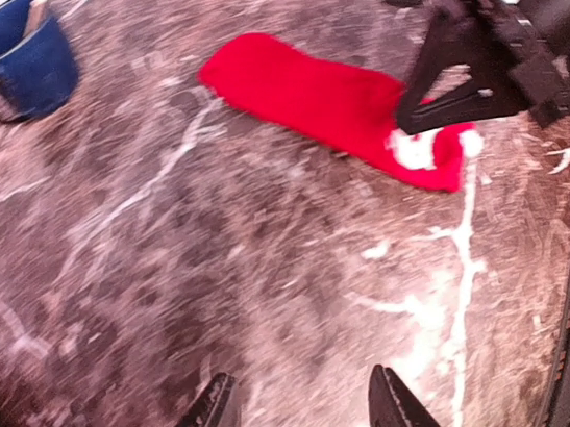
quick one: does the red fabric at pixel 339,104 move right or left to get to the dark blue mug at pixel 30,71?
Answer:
Left
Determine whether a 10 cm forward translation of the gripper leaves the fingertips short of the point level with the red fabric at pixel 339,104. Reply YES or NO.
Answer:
YES
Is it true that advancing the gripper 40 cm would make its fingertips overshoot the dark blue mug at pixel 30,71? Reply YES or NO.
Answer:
YES
